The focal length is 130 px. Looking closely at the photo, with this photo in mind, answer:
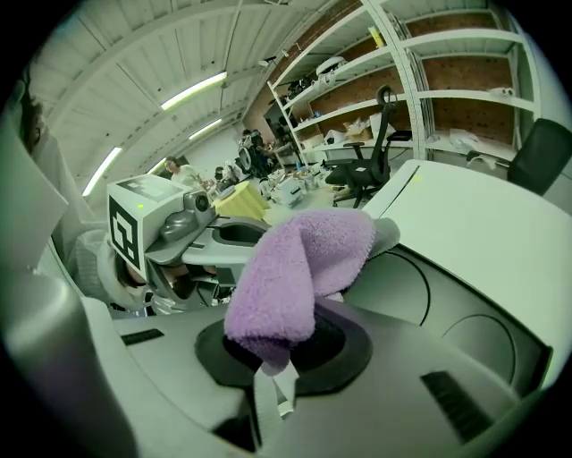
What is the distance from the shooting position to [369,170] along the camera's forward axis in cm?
109.8

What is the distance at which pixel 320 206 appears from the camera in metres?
1.917

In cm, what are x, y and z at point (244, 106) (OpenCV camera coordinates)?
(-155.9, -430.1, 375.1)

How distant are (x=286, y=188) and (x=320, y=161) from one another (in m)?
1.701

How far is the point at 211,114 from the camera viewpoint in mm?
3376

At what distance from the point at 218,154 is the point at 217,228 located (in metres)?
6.350

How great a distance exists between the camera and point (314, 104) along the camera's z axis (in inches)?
78.44

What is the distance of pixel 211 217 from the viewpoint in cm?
13.8

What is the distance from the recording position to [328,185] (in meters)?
2.194

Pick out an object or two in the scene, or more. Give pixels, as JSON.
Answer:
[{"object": "white label", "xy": [269, 399]}]

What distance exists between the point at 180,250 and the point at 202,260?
21 millimetres

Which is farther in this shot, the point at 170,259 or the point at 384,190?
the point at 384,190

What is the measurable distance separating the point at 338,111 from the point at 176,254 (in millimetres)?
1939

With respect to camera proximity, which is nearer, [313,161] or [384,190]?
[384,190]

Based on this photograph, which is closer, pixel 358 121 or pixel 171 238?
pixel 171 238

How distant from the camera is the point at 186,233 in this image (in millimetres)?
104

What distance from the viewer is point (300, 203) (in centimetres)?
220.1

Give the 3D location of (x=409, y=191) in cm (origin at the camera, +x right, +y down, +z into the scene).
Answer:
(28.2, -8.1, 24.4)
